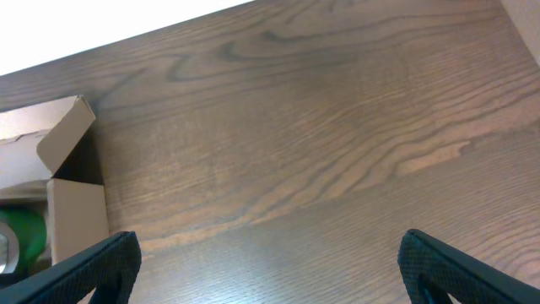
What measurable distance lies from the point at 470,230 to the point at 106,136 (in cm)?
55.1

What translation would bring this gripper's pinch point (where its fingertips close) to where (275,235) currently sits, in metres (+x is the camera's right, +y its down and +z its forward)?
(0.011, 0.083, 0.289)

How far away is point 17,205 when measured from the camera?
38.8cm

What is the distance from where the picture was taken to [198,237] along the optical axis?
0.386 m

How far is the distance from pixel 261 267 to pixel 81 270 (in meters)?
0.336

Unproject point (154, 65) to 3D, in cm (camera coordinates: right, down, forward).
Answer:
(-18.4, -14.0, 44.6)

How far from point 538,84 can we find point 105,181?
26.82 inches

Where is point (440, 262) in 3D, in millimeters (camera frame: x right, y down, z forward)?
(46, 30, 73)

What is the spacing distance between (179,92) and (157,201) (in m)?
0.172

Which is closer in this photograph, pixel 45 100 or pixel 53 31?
pixel 53 31

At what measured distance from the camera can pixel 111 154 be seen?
1.366 feet

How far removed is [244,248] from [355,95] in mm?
282

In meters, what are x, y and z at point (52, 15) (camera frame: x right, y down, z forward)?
(-0.301, -0.189, 0.380)

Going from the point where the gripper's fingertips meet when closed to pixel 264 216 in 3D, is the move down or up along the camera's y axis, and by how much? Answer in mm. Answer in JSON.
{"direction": "down", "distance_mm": 59}

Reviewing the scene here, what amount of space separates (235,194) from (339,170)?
15.5 centimetres

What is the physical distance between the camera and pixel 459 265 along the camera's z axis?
6.6 centimetres

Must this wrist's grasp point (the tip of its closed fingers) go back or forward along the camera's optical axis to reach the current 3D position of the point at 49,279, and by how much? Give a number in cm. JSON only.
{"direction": "back", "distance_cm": 3.4}

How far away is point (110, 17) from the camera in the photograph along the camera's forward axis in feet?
1.353

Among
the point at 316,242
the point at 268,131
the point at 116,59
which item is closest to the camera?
the point at 316,242

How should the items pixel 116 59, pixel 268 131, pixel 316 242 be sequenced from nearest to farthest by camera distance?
pixel 316 242 < pixel 268 131 < pixel 116 59

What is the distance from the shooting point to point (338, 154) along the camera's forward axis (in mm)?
405

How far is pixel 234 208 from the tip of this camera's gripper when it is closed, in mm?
306

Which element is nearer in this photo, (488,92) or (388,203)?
(388,203)

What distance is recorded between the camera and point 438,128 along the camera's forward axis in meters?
0.410

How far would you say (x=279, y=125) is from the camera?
0.418m

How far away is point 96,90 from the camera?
439mm

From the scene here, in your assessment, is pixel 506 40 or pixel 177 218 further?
pixel 506 40
